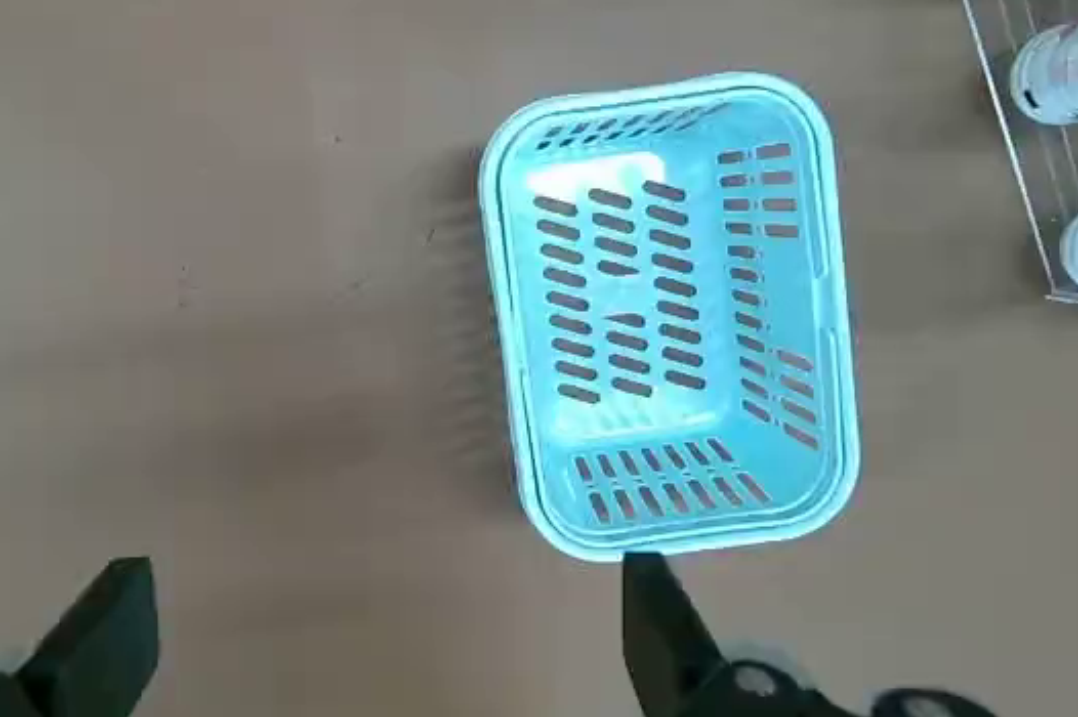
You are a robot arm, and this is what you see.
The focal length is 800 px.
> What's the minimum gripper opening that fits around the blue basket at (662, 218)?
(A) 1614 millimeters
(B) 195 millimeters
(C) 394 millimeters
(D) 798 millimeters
(B)
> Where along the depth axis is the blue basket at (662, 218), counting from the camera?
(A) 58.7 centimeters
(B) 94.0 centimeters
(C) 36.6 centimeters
(A)
